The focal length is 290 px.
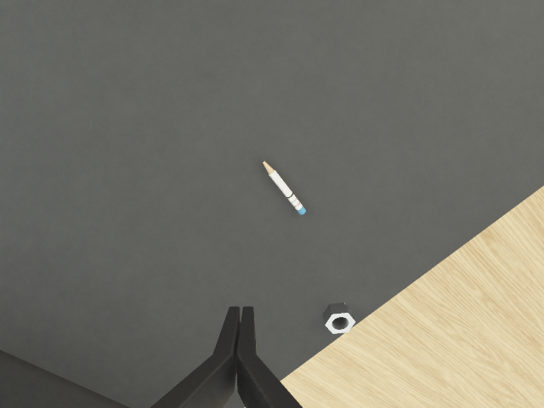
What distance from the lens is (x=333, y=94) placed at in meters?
0.312

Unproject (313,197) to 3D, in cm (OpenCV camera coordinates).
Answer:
(5.1, -0.8, 36.1)

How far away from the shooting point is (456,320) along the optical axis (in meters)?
1.447

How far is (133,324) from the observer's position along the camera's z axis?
44.0cm

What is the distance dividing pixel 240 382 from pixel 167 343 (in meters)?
0.435

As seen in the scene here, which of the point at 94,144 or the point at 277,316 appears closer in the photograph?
the point at 94,144

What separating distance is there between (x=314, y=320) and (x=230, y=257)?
0.168 m

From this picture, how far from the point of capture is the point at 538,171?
1.165 ft

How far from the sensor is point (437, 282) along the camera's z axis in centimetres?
134.3

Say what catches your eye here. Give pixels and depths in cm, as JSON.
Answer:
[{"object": "pencil", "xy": [284, 189], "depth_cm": 34.6}, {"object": "nut", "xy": [340, 322], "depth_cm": 43.9}]

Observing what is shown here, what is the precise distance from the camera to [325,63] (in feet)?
0.981

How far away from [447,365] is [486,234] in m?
0.824

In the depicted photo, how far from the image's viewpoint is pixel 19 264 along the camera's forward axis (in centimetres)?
39.0

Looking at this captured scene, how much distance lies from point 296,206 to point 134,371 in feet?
1.299

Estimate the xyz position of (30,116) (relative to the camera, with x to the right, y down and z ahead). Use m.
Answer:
(-0.258, -0.093, 0.313)

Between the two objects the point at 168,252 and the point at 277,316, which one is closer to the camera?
the point at 168,252

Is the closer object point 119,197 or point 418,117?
point 418,117

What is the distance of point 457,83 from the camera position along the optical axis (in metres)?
0.311
